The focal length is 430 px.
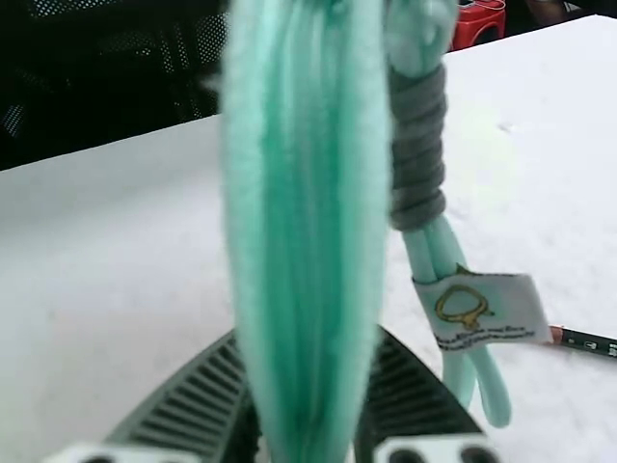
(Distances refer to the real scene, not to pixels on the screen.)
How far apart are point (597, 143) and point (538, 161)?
63 mm

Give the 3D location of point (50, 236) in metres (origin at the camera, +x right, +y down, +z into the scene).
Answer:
(-0.214, 0.004, 0.363)

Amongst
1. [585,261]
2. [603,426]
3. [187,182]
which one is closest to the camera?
[603,426]

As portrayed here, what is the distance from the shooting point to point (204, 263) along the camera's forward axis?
32.4 centimetres

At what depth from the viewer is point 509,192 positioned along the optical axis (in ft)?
1.151

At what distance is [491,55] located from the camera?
526mm

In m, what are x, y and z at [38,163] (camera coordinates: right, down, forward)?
(-0.276, -0.070, 0.447)

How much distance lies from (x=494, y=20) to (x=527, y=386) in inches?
54.27

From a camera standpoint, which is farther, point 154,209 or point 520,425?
point 154,209

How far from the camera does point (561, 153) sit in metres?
0.381

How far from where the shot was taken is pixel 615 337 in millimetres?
251

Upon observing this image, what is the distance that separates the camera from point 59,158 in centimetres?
44.8

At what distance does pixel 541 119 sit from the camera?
42.2cm

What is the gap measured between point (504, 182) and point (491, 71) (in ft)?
0.663

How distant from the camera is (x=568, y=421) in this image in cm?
22.1

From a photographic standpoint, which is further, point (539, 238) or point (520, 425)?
point (539, 238)

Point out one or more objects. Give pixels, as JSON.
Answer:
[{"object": "paper tag", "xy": [478, 306]}]

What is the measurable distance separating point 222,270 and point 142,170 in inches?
6.61
